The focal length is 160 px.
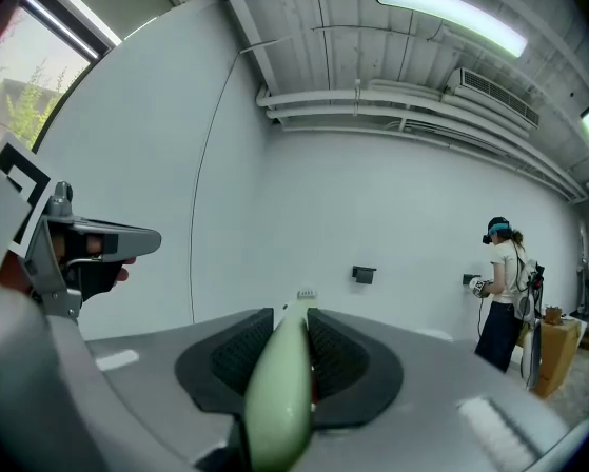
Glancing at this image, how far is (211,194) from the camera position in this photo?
38.91 inches

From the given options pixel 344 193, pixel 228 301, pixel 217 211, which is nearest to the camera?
pixel 217 211

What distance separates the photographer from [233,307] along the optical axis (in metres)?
1.37

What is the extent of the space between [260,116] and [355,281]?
1930 mm

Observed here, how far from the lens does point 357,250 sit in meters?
1.33

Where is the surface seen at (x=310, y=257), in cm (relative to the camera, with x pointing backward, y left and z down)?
(-139.4, -14.0, 19.1)

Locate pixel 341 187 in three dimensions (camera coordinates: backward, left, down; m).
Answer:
(-1.463, -0.459, -0.471)

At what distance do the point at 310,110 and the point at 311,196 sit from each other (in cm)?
89.7

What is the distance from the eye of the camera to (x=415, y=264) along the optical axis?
1.19 meters

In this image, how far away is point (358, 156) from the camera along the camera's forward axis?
149.0 centimetres

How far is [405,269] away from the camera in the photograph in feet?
3.97

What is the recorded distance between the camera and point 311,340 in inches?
3.92

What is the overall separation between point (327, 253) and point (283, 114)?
1.48 meters

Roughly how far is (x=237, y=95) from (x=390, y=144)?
1.60 meters

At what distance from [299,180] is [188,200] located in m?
1.07

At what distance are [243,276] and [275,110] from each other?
5.781ft

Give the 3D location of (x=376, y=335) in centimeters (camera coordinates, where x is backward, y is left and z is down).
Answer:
(-6.5, -3.9, 4.8)

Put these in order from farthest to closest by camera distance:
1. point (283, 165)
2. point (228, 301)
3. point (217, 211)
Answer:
point (283, 165), point (228, 301), point (217, 211)

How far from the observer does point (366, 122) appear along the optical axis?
153.8 cm

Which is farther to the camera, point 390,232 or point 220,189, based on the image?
point 390,232

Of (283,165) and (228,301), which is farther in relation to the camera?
(283,165)

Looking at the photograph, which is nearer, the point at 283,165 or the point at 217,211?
the point at 217,211

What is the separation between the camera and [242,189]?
137.6 centimetres
